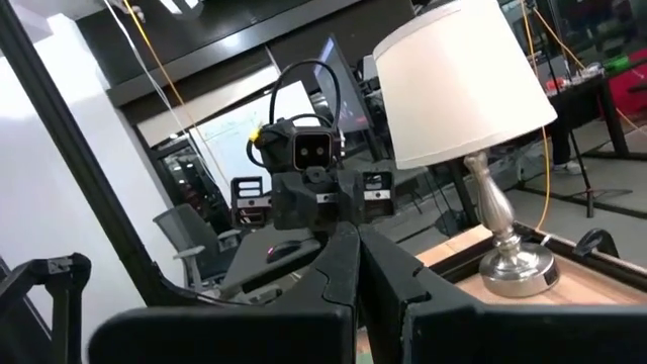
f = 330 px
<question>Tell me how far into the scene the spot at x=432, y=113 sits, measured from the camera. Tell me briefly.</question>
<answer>The z-distance from the camera to the spot at x=432, y=113 is 1.6 ft.</answer>
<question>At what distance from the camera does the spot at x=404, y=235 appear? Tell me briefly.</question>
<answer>The camera is separated from the spot at x=404, y=235 by 10.2 ft.</answer>
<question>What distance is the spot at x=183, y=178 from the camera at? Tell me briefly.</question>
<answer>The camera is separated from the spot at x=183, y=178 by 11.5 ft.</answer>
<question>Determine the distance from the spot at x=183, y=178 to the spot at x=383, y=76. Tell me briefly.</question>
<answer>Straight-line distance, the spot at x=183, y=178 to the spot at x=383, y=76: 11.2 ft.</answer>
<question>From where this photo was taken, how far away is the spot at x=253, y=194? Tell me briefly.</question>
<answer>The spot at x=253, y=194 sits 1.2 ft from the camera.</answer>
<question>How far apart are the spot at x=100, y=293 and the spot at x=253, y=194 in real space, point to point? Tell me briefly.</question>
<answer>The 3D distance between the spot at x=100, y=293 and the spot at x=253, y=194 comes to 9.4 ft.</answer>
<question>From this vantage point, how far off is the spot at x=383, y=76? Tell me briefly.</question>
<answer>In this image, the depth of the spot at x=383, y=76 is roughly 1.8 ft.</answer>
